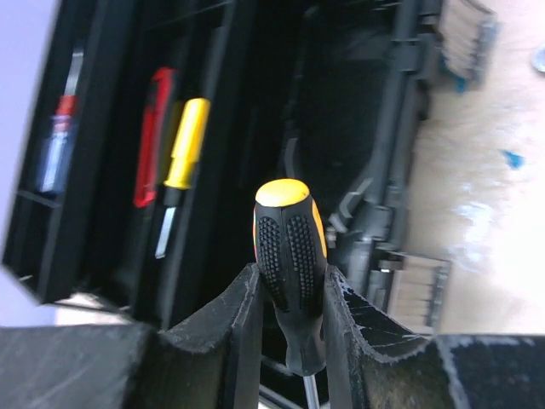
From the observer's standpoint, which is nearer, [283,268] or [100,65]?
[283,268]

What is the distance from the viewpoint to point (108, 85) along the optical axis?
1.152 ft

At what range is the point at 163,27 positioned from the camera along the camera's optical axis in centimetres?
38.4

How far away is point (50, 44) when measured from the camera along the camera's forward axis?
43.9cm

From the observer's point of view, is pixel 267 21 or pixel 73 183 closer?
pixel 73 183

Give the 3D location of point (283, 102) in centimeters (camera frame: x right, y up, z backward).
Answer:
(1.4, 12.0, -43.9)

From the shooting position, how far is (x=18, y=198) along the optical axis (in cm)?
43.5

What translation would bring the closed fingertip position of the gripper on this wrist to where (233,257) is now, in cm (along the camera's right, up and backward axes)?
(-5.0, -2.9, -25.5)

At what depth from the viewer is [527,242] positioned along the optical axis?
276 millimetres

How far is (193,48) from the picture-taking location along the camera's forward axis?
34.9 centimetres

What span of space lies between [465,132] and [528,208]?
84mm

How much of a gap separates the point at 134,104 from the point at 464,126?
31.9cm

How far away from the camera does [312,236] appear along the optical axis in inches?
4.79

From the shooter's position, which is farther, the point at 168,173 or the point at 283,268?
the point at 168,173

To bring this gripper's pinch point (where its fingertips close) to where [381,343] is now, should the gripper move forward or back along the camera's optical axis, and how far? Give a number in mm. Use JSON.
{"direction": "back", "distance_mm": 80}

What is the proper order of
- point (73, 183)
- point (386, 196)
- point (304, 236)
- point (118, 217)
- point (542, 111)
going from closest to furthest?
1. point (304, 236)
2. point (386, 196)
3. point (542, 111)
4. point (73, 183)
5. point (118, 217)

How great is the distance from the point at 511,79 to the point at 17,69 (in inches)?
34.41

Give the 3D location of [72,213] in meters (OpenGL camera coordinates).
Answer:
(-0.179, -0.008, -0.344)

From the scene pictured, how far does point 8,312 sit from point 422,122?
0.835 meters

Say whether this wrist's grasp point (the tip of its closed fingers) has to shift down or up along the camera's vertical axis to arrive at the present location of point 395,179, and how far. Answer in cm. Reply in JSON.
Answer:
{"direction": "up", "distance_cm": 4.5}

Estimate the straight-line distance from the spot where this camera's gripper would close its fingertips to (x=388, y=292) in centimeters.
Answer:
12.6

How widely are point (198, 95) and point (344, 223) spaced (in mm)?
186

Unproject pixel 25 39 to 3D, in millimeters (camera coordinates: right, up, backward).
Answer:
(-500, 335, -788)

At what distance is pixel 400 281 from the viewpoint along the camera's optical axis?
25.8 cm

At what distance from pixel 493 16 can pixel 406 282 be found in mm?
247

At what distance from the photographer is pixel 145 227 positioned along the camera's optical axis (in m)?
0.352

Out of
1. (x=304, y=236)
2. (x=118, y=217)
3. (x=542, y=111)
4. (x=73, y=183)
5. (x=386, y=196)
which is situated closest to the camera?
(x=304, y=236)
